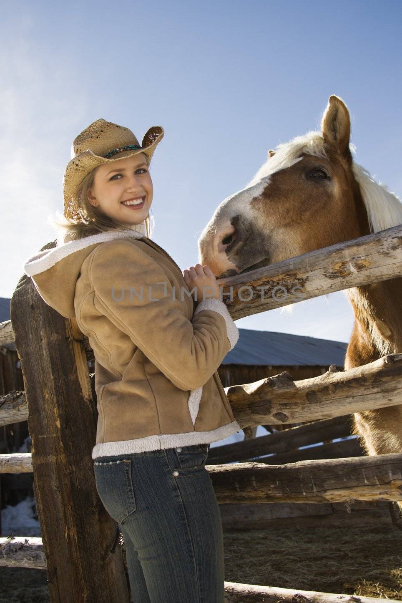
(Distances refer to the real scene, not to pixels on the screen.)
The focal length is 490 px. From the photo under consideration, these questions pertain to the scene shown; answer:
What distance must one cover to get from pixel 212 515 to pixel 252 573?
361 centimetres

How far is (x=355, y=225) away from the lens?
300 centimetres

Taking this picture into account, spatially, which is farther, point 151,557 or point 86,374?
point 86,374

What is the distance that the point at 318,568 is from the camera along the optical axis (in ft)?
14.9

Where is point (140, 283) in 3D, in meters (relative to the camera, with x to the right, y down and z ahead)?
(-0.20, -0.06, 1.58)

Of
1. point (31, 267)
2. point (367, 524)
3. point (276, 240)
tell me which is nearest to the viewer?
point (31, 267)

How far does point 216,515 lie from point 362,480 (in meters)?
0.68

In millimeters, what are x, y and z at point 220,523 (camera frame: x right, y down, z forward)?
(65, 741, 1635)

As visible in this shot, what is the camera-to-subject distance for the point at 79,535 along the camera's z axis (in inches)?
87.4

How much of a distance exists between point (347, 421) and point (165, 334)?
20.7ft

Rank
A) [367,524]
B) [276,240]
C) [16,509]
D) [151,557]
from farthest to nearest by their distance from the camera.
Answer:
[16,509] → [367,524] → [276,240] → [151,557]

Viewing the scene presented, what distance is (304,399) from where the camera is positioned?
2.03 metres

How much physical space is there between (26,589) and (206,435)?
13.3ft

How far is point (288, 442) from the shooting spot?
7.15 metres

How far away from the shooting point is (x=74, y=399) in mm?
2342

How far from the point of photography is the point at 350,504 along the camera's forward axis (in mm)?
2063

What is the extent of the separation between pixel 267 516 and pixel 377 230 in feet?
15.3

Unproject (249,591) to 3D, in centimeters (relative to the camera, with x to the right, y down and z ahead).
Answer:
(22, 134, 227)

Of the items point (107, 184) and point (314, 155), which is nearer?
point (107, 184)

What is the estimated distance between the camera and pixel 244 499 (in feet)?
7.45

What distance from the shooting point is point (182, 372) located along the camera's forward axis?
1.51 meters

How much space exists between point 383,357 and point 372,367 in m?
0.08

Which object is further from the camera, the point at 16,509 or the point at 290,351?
the point at 290,351
